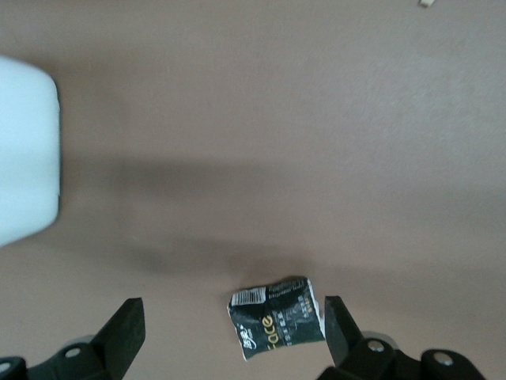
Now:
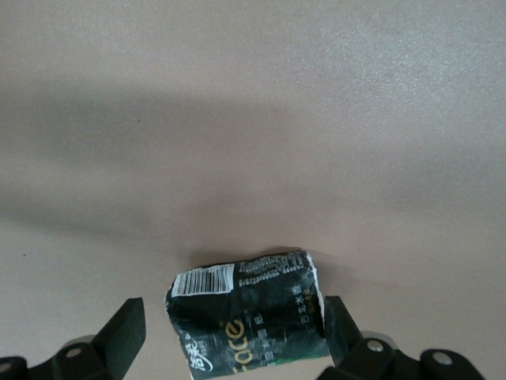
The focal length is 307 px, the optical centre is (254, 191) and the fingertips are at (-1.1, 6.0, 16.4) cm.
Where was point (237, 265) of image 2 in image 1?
[267, 287]
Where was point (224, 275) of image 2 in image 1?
[260, 293]
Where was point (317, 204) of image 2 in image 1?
[311, 250]
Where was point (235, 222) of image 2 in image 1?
[265, 262]
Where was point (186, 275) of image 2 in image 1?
[238, 294]
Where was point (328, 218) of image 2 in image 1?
[318, 258]
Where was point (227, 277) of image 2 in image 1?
[262, 294]
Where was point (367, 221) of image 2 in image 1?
[342, 258]
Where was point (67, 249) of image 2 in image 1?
[169, 281]
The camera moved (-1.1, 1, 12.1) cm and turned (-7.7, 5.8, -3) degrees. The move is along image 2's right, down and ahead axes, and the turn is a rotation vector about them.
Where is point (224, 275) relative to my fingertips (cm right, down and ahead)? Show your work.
In image 1: (260, 293)
Lens distortion: small
Without the rotation = (260, 293) rotated by (7.7, -5.8, 3) degrees = (225, 249)
Shift in y = 249 − 275 = -26 px
Pixels from centre = 249 − 191 = 58 px
Depth = (focal length × move down − pixels from centre × move ahead) / shift = (307 × 1 − 58 × 12.1) / (-26) = (307 − 701.8) / (-26) = -394.8 / (-26) = 15.2 cm
Right of the camera = (x − centre x) × depth / focal length = (224 − 254) × 15.2 / 307 = -1.5 cm
Down from the camera = (y − centre y) × depth / focal length = (275 − 191) × 15.2 / 307 = 4.2 cm
Offset = (right, down, depth) − fingertips = (-1.5, 4.2, 15.2) − (-1.1, 6.0, 16.4) = (-0.4, -1.8, -1.2) cm
Between the fingers? no
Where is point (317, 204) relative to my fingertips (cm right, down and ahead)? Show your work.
In image 1: (311, 250)
Lens distortion: small
Without the rotation = (311, 250) rotated by (7.7, -5.8, 3) degrees = (277, 210)
Shift in x = 277 − 317 = -40 px
Pixels from centre = 277 − 254 = 23 px
Depth = (focal length × move right − pixels from centre × move ahead) / shift = (307 × (-1.1) − 23 × 12.1) / (-40) = (-337.7 − 278.3) / (-40) = -616 / (-40) = 15.4 cm
Right of the camera = (x − centre x) × depth / focal length = (317 − 254) × 15.4 / 307 = 3.2 cm
Down from the camera = (y − centre y) × depth / focal length = (204 − 191) × 15.4 / 307 = 0.7 cm
Offset = (right, down, depth) − fingertips = (3.2, 0.7, 15.4) − (-1.1, 6.0, 16.4) = (4.3, -5.3, -1.0) cm
Between the fingers? no
